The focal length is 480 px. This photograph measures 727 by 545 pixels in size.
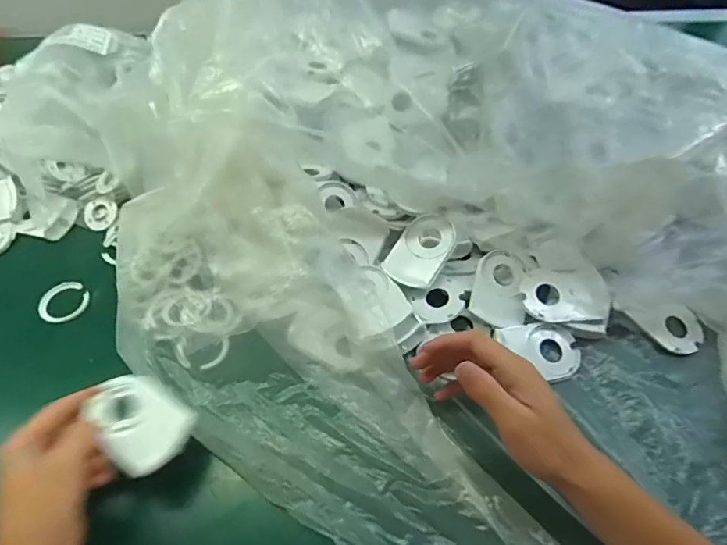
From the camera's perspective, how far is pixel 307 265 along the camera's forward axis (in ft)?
1.588

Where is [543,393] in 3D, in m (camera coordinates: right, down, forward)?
(0.130, 0.088, 0.355)

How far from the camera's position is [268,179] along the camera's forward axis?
497 mm

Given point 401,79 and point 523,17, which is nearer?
point 523,17

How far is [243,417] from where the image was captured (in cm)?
42.1

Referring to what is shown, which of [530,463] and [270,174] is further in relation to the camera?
[270,174]

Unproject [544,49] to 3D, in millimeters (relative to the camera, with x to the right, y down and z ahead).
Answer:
(202, -251, 550)

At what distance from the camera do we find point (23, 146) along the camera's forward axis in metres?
0.544

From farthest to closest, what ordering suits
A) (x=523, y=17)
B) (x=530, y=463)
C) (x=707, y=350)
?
(x=523, y=17), (x=707, y=350), (x=530, y=463)

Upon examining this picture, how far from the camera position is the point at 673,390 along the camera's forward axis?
453 millimetres

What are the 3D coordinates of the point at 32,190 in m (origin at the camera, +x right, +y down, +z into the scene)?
(-0.402, -0.100, 0.550)

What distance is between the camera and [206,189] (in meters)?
0.485

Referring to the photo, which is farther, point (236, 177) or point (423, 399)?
point (236, 177)

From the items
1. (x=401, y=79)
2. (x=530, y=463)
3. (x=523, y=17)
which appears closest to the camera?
(x=530, y=463)

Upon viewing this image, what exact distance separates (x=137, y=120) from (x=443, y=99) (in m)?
0.360

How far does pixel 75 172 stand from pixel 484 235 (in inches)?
20.72

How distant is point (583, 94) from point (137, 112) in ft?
1.665

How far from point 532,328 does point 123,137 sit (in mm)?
501

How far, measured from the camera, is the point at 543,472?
33.8 cm

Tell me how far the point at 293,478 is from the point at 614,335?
0.338m

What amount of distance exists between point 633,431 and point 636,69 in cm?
36.4

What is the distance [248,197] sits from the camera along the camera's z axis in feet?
1.640

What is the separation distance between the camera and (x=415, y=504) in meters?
0.387
